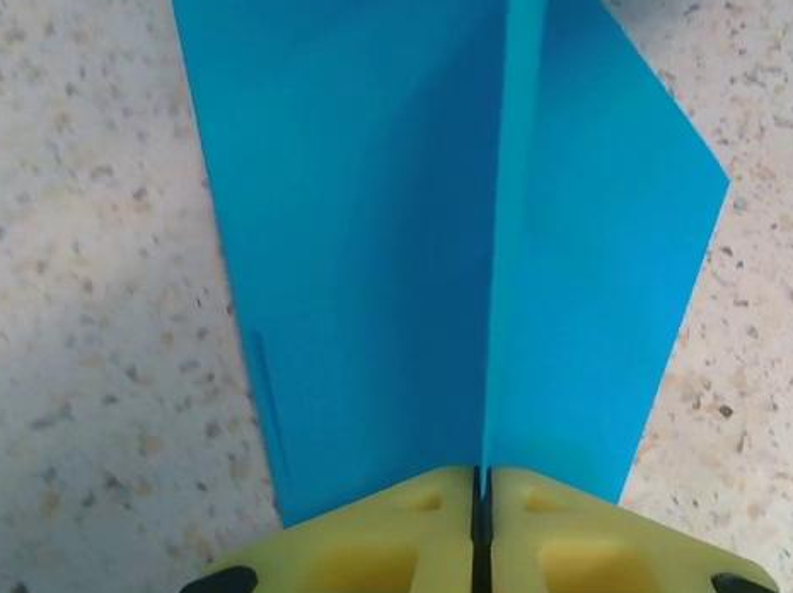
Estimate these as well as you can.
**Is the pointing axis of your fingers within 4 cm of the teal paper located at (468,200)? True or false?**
True

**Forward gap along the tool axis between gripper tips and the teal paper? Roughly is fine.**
Approx. 5 cm

